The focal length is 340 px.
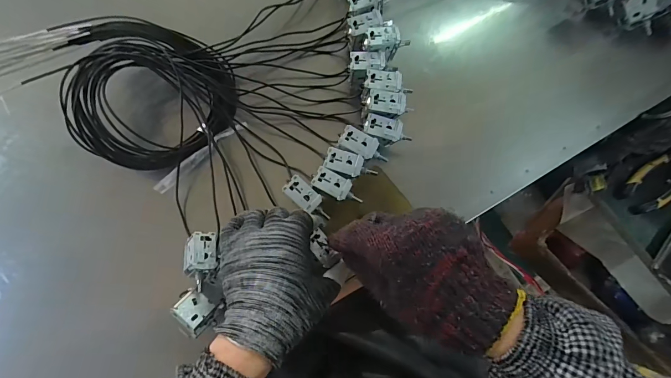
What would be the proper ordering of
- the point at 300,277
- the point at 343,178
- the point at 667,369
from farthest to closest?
1. the point at 667,369
2. the point at 343,178
3. the point at 300,277

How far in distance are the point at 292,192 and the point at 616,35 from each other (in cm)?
47.9

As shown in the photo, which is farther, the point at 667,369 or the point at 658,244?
the point at 667,369

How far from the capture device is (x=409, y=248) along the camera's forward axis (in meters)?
0.242

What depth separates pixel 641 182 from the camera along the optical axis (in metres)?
0.447

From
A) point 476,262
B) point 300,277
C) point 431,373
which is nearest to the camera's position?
point 476,262

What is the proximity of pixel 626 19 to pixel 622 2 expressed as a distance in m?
0.022

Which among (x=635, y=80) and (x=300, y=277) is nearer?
(x=300, y=277)

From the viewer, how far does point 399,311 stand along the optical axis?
0.255 m

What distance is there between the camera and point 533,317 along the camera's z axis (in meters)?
0.237

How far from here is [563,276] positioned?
1.684ft

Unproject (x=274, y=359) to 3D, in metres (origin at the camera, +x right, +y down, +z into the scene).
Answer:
(-0.049, 0.135, 0.268)

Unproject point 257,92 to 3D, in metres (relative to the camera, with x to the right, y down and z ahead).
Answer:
(-0.096, -0.119, 0.416)

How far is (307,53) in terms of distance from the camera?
44.6 cm

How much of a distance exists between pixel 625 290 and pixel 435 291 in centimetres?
46.8

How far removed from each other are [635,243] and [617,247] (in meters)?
0.085

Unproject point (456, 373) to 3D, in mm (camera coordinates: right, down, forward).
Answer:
(142, 217, 398)

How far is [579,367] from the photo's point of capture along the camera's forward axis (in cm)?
21.8

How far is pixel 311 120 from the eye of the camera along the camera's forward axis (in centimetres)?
42.3

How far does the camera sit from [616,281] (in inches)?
20.36

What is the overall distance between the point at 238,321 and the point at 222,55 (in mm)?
320

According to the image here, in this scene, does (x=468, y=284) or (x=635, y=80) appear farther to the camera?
(x=635, y=80)

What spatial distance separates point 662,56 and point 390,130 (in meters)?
0.385
